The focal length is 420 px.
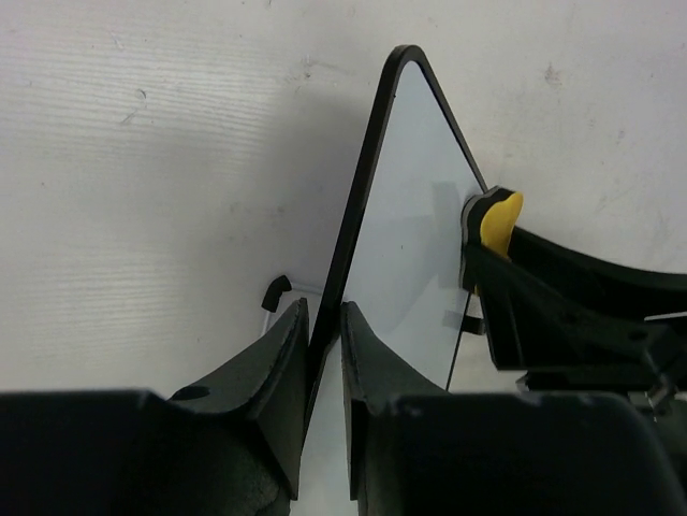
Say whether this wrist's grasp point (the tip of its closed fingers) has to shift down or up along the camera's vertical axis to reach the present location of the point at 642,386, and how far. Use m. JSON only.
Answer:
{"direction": "down", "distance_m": 0.038}

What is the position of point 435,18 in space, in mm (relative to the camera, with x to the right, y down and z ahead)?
(62, -161, 277)

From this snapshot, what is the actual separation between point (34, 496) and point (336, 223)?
0.267 metres

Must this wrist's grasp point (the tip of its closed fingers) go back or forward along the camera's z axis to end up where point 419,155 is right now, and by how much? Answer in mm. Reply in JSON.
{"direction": "forward", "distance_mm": 39}

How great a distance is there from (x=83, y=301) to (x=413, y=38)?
0.266 meters

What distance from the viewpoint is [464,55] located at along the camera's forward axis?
0.291 m

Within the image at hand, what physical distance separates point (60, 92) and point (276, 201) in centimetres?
12.9

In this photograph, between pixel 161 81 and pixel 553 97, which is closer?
pixel 161 81

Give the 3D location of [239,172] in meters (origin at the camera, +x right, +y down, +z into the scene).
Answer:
(-0.063, -0.056, 0.261)

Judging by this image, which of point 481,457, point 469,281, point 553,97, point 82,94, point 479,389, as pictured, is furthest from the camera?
point 479,389

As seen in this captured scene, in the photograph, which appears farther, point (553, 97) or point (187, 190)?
point (553, 97)

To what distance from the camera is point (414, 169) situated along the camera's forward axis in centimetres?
18.6

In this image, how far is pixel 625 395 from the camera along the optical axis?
194mm

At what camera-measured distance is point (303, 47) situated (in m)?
0.254

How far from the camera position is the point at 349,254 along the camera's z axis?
14.9 centimetres

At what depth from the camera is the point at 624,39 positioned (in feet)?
1.091

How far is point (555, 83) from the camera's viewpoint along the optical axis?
32.2 centimetres

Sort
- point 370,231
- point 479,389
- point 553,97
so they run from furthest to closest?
point 479,389, point 553,97, point 370,231

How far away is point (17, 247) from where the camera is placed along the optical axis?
23.1 cm

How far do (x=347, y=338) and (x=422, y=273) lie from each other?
120 millimetres

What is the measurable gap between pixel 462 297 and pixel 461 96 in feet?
0.470

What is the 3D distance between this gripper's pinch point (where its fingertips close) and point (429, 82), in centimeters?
10.7

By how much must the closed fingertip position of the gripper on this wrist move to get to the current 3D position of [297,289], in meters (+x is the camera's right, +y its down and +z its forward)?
(-0.025, 0.002, 0.146)

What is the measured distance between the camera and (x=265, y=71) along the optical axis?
251 mm

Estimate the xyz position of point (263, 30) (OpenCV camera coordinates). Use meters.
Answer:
(-0.045, -0.135, 0.244)

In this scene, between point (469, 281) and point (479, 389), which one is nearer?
point (469, 281)

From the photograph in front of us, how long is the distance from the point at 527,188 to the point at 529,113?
5.8 centimetres
